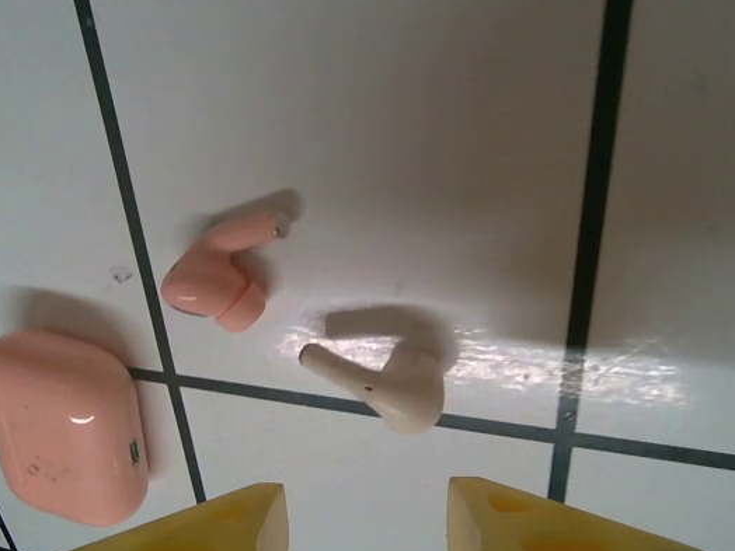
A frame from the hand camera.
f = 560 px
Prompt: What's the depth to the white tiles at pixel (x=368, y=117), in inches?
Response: Approximately 4.1 in.

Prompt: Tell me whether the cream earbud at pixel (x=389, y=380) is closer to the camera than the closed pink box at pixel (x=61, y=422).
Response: Yep.

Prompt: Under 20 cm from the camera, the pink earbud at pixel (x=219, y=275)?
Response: Yep.

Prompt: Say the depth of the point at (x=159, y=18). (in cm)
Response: Approximately 10.9 cm.

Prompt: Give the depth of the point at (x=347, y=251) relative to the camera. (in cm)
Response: Approximately 11.6 cm.

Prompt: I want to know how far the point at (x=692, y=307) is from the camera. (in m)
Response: Approximately 0.100 m.

